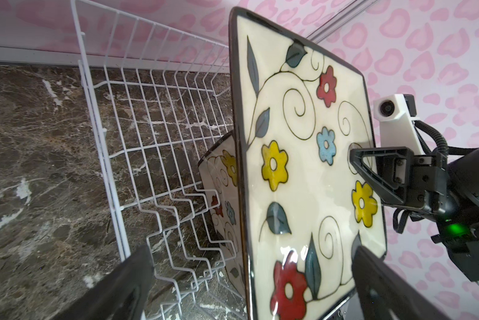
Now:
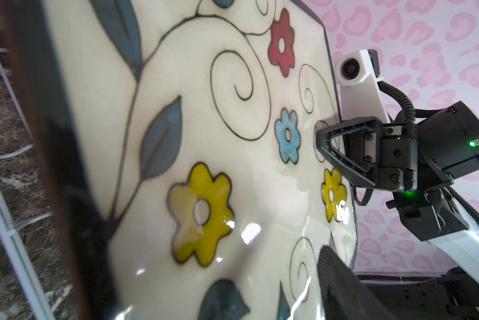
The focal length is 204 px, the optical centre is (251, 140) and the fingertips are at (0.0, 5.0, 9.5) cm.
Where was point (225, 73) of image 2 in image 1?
[290, 100]
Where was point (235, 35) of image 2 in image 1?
[297, 81]
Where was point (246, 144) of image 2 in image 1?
[298, 140]
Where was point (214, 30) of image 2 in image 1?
[287, 78]
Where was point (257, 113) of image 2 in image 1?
[306, 125]
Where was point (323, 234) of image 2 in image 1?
[350, 226]
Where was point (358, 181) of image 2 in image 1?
[387, 197]
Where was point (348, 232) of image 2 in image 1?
[377, 241]
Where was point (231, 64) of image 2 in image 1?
[294, 96]
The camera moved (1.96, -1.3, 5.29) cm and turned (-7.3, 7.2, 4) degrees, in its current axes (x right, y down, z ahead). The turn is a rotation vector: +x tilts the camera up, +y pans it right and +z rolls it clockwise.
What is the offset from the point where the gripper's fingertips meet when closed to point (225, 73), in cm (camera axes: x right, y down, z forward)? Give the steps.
In image 1: (290, 100)
Lens distortion: small
Corrected for the turn = (290, 100) rotated by (7.3, -7.2, -4) degrees = (261, 71)
Parallax in x = 261 - 225 = 36 px
Pixels from centre = 261 - 251 = 10 px
Depth = (focal length * move right - pixels from centre * move ahead) / parallax = (204 * 1.96 - 10 * 5.29) / 36 = (399.84 - 52.9) / 36 = 346.94 / 36 = 9.6 cm
Right of the camera ≈ -1.2 cm
Down from the camera ≈ -3.0 cm
From the fingertips = (right, down, depth) - fingertips = (-1.2, -3.0, 9.6) - (0.0, 5.0, 9.5) = (-1.2, -8.0, 0.1) cm
Between the fingers? no
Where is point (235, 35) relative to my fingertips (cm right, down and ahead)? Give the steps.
In image 1: (297, 81)
Lens distortion: small
Corrected for the turn = (297, 81) rotated by (7.3, -7.2, -4) degrees = (267, 51)
Parallax in x = 267 - 235 = 32 px
Pixels from centre = 267 - 251 = 16 px
Depth = (focal length * move right - pixels from centre * move ahead) / parallax = (204 * 1.96 - 16 * 5.29) / 32 = (399.84 - 84.64) / 32 = 315.2 / 32 = 9.8 cm
Right of the camera ≈ -0.8 cm
Down from the camera ≈ -4.7 cm
From the fingertips = (right, down, depth) - fingertips = (-0.8, -4.7, 9.8) - (0.0, 5.0, 9.5) = (-0.8, -9.7, 0.3) cm
Between the fingers? no
